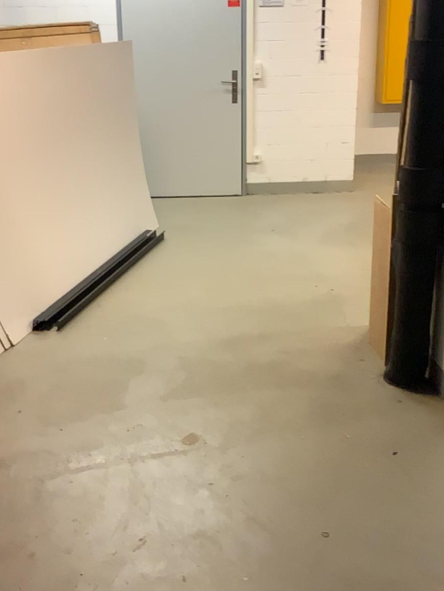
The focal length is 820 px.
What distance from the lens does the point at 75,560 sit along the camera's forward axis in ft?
7.95

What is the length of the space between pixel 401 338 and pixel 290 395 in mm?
530

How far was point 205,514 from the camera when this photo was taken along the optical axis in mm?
2635

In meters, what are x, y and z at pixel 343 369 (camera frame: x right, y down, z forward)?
(0.56, 0.34, 3.73)

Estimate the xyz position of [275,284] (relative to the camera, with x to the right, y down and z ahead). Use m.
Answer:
(0.32, -0.06, 4.88)

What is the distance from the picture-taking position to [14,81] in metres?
4.55

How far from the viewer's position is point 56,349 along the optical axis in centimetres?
397

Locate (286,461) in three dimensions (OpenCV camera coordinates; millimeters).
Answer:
(232, 597, 2946)

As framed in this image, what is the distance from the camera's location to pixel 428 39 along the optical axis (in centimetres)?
294

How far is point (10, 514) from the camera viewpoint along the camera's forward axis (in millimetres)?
2648

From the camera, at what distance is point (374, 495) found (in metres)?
2.72

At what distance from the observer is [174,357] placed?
3.85 m

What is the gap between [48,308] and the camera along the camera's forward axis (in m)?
4.45
